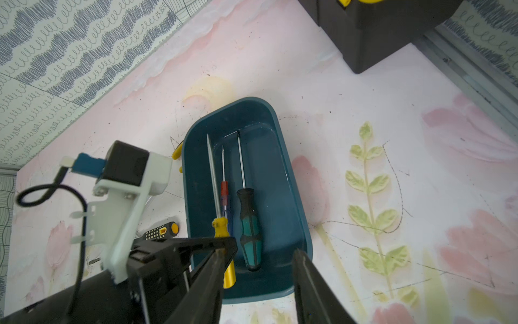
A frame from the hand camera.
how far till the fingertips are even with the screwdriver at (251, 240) 120 mm.
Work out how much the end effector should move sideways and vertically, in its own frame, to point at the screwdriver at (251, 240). Left: 9 mm and down: 122 mm.
